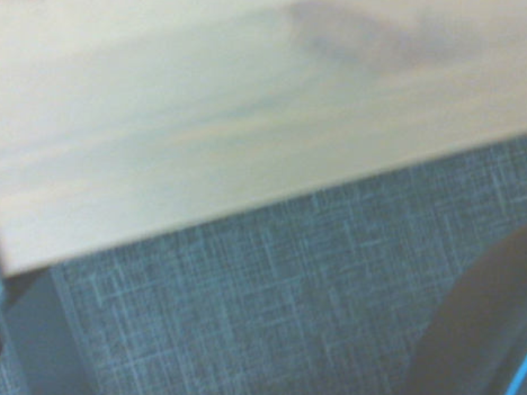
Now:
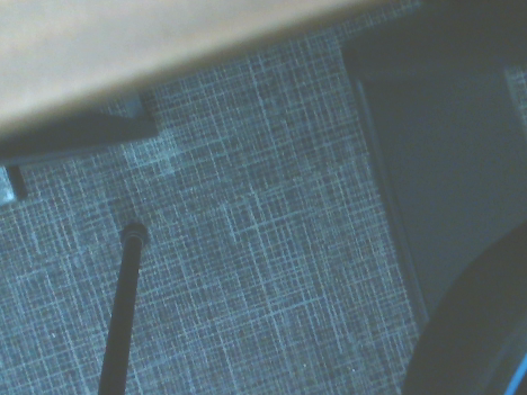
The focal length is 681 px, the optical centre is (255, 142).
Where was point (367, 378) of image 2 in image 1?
out of view
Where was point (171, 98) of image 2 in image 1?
hidden
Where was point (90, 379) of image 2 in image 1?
out of view
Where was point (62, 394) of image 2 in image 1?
out of view
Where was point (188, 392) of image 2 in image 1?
out of view
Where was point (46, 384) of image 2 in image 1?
out of view
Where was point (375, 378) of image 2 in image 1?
out of view
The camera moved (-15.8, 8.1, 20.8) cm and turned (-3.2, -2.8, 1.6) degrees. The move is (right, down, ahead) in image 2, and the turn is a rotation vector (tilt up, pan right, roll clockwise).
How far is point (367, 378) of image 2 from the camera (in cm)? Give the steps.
In image 1: out of view, so can't triangulate
Depth by eye ≈ 86.8 cm
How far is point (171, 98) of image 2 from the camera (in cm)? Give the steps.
In image 1: hidden, so can't triangulate
Depth by eye ≈ 83.8 cm
